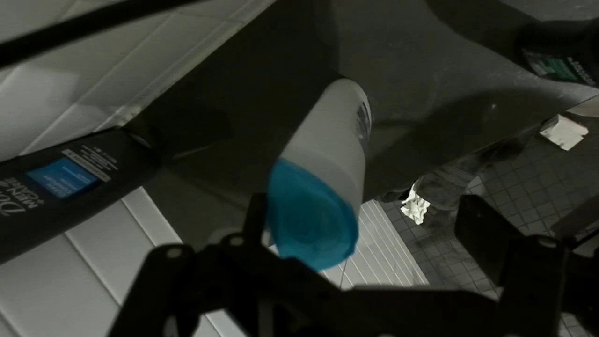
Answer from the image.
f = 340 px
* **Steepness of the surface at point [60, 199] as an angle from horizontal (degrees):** 87
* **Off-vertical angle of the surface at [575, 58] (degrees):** 1
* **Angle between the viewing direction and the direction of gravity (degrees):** 24
